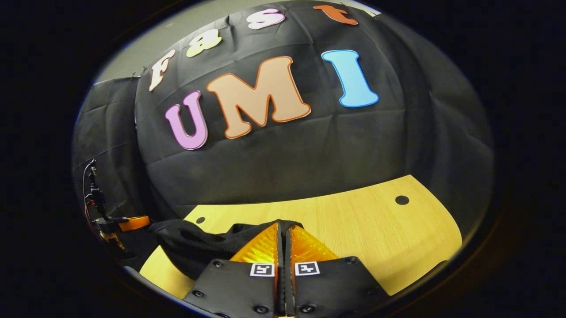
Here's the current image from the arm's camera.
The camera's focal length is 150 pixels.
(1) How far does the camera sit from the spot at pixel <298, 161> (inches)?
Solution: Roughly 22.4 in.
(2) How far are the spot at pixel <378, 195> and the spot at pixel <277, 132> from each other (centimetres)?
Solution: Roughly 47.8 cm.
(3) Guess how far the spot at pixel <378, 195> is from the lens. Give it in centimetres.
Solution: Roughly 46.3 cm.
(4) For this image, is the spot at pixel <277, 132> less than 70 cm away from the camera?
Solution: Yes.
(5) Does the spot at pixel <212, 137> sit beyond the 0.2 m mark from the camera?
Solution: Yes.
